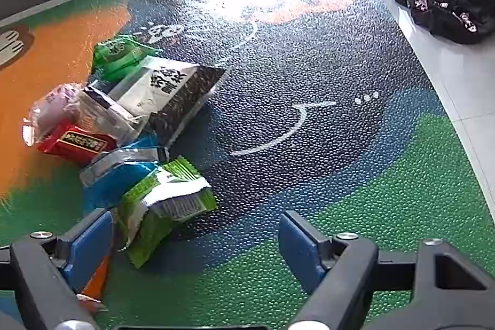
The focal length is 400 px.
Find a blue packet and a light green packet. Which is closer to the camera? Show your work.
Blue packet: pixel (115, 172), depth ≈ 22.9 cm
Light green packet: pixel (174, 194), depth ≈ 20.7 cm
Depths: 20.7 < 22.9
Closer to the camera: light green packet
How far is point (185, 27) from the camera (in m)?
0.36
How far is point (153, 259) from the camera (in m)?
0.21
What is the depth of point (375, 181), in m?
0.20
